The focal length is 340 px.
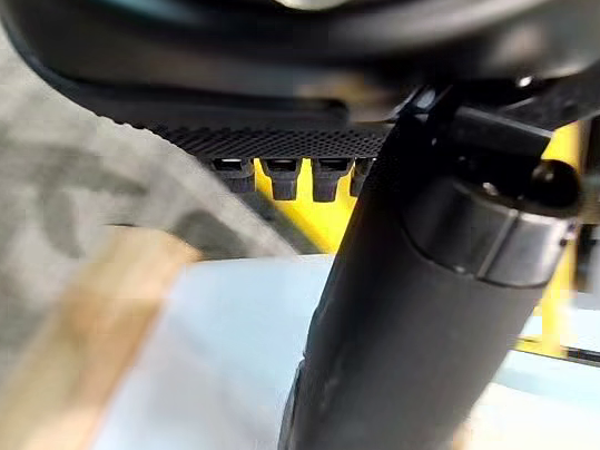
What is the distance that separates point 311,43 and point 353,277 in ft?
0.14

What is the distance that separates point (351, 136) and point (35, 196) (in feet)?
2.07

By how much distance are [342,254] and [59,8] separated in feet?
0.20

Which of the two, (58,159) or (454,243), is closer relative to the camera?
(454,243)

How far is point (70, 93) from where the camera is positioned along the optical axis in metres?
0.06

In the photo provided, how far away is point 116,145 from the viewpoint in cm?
62.2

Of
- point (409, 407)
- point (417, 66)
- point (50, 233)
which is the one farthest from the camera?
point (50, 233)

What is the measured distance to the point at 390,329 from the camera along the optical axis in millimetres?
62

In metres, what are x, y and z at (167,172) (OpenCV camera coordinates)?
(-0.267, -0.107, 0.687)

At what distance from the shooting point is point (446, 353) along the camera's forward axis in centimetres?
6.1

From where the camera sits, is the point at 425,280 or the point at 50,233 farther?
the point at 50,233

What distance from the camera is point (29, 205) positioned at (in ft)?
1.76

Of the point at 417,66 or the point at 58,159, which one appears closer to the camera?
the point at 417,66

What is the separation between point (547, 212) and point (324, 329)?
1.87 inches

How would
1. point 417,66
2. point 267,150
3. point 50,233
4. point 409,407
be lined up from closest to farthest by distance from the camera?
point 417,66, point 409,407, point 267,150, point 50,233

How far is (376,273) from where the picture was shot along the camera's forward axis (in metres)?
0.06

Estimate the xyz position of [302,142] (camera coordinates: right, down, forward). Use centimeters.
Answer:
(0.1, -2.1, 8.4)

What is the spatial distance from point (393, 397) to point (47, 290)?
644 mm

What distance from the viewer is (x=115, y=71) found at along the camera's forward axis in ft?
0.18

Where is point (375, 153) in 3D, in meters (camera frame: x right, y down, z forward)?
(0.020, -0.019, 0.088)

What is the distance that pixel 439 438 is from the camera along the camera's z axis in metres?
0.07

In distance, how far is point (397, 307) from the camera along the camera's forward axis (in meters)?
0.06

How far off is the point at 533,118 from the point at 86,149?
683mm
